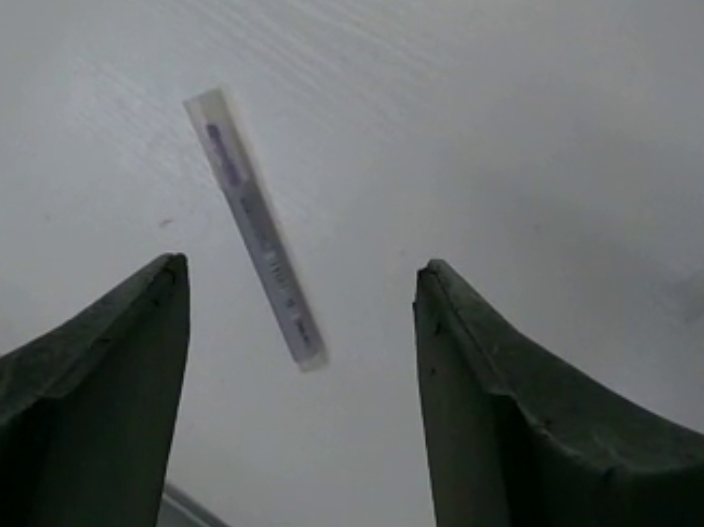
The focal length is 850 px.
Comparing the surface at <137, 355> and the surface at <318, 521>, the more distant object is the surface at <318, 521>.
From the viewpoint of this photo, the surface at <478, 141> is 305mm away.
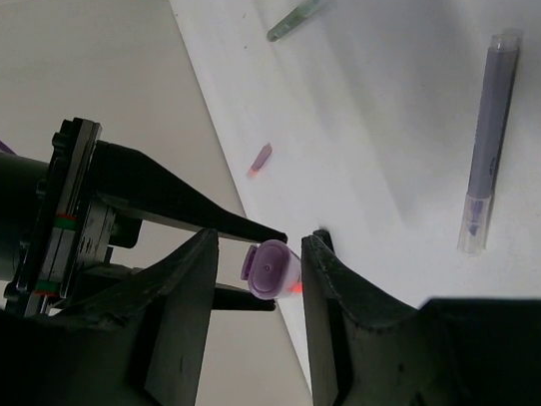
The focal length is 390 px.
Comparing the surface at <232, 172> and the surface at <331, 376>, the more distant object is the surface at <232, 172>.
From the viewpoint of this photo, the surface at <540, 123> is 169mm away.
